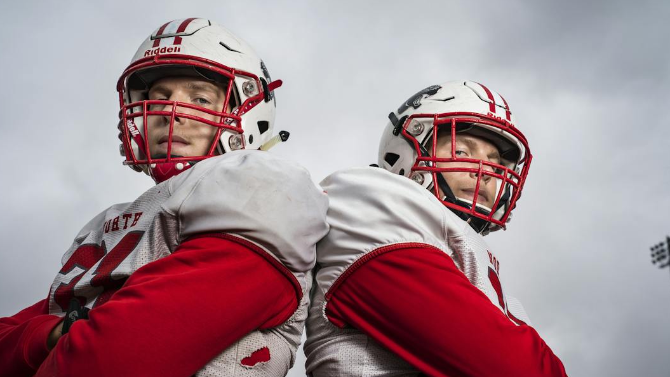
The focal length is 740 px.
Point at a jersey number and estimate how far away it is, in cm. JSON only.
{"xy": [101, 271], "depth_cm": 113.3}
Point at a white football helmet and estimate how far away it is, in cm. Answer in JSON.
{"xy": [200, 63], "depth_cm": 152.1}
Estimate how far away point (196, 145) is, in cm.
148.8
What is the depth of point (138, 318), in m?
0.943
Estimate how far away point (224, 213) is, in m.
1.074
